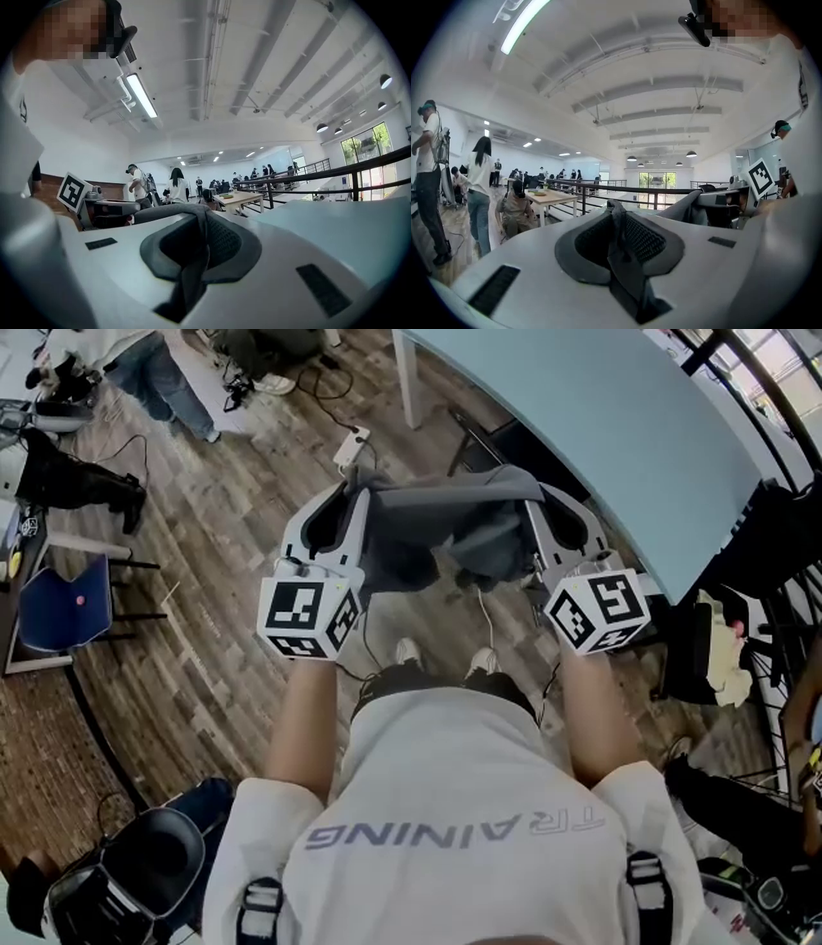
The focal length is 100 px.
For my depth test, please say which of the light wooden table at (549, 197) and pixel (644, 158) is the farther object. Pixel (644, 158)
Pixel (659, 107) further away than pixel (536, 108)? Yes
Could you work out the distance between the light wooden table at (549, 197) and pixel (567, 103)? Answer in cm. Approx. 306 cm
